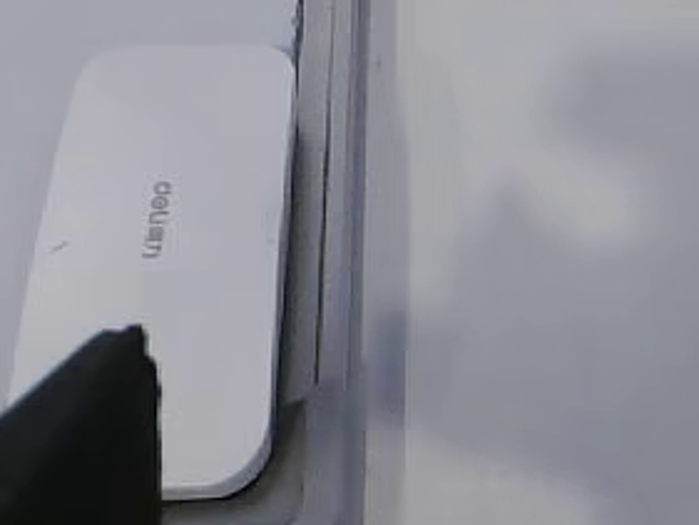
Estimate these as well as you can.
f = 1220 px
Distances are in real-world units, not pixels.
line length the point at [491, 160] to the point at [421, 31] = 2.2in
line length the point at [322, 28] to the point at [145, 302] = 4.9in
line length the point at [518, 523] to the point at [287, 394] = 2.6in
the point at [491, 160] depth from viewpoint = 14.4in
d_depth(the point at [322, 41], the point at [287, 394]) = 2.6in
